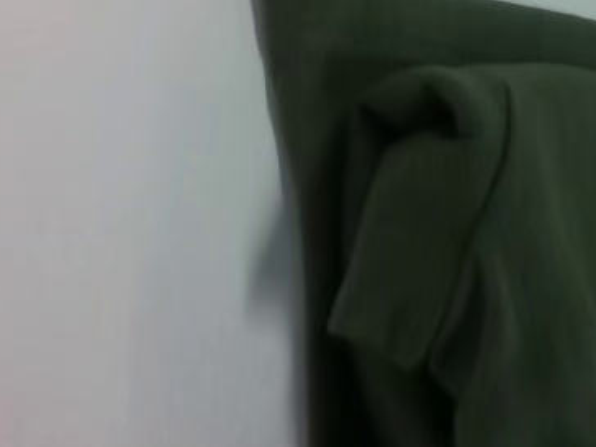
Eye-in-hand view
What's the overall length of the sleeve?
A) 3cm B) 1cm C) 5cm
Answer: C)
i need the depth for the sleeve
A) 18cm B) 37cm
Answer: A)
